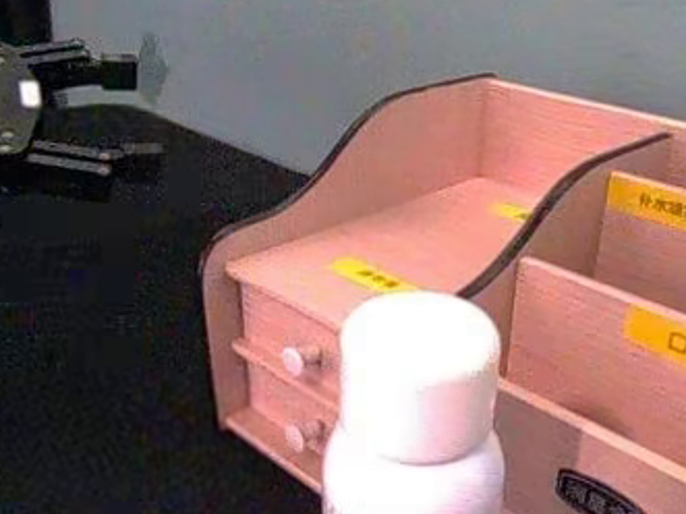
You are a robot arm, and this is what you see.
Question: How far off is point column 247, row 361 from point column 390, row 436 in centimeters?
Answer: 20.7

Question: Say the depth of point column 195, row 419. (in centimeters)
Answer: 39.1

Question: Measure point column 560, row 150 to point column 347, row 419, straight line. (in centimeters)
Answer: 27.2

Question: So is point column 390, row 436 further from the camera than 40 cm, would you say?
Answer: no

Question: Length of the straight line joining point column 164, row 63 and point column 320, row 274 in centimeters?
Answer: 57.1

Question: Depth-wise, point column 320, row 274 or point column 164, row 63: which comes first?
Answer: point column 320, row 274

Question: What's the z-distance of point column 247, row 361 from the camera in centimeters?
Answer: 37.2

